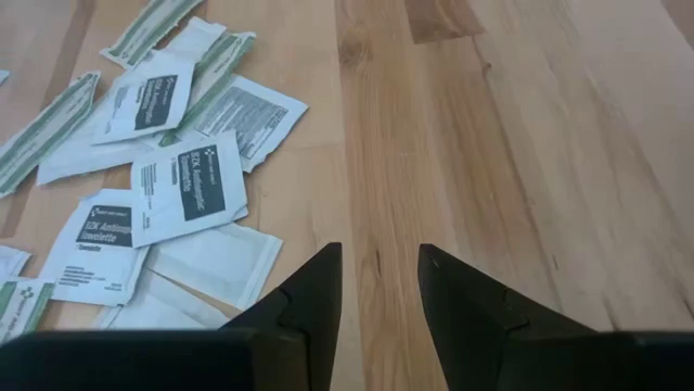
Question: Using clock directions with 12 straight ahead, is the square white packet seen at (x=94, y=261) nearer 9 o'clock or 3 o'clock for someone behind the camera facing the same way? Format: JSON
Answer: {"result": "9 o'clock"}

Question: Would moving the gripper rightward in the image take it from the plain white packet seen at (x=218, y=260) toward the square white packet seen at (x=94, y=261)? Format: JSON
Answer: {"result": "no"}

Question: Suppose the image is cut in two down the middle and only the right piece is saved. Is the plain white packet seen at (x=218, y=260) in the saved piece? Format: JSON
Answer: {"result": "no"}

